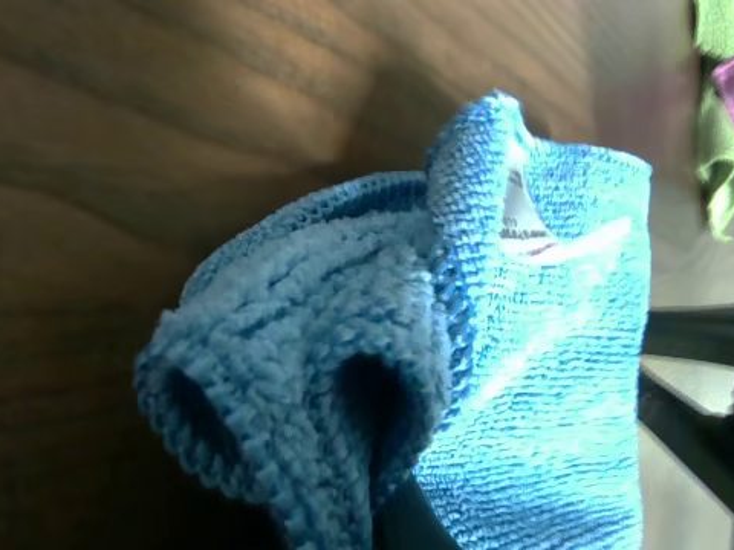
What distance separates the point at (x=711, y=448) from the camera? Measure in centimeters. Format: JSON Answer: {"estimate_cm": 15.6}
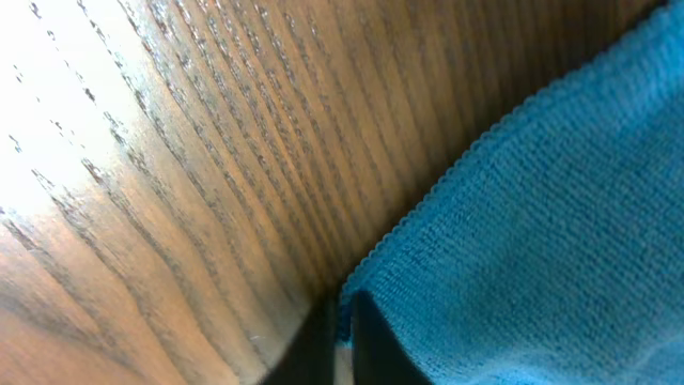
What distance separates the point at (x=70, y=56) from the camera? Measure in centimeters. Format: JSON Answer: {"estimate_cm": 6.1}
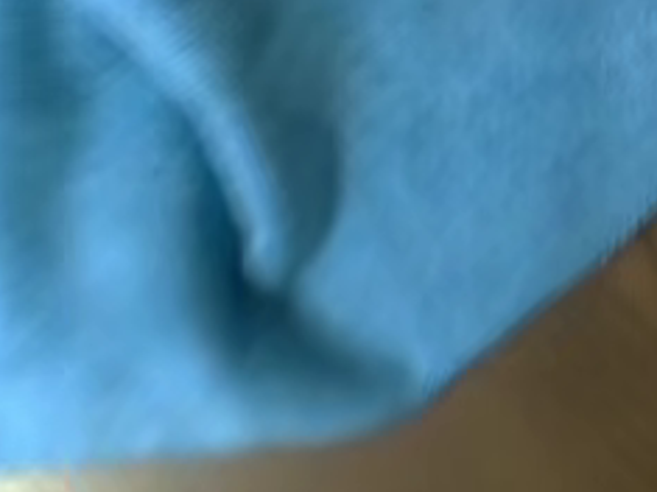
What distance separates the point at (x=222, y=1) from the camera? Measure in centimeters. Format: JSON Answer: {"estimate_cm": 23.8}
